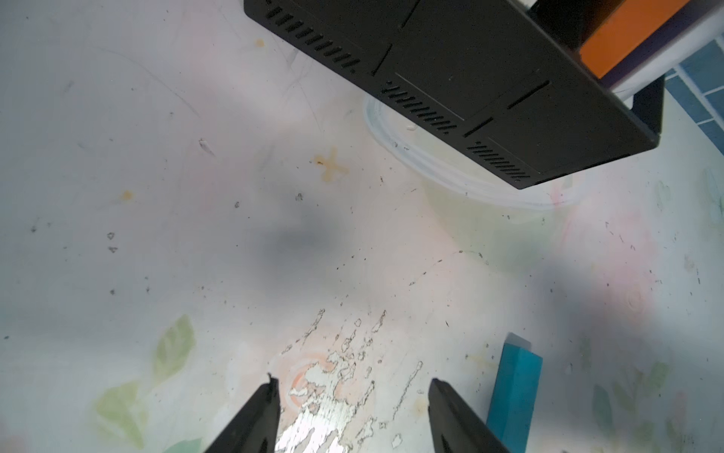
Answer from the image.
> How far forward is the light blue block located at (519,372), measured from the fingertips along where the gripper points?
(a) 29 mm
(b) 69 mm
(c) 45 mm
(b)
> Before grasping the light blue block located at (519,372), should you move the gripper right?
(a) Yes
(b) No
(a)
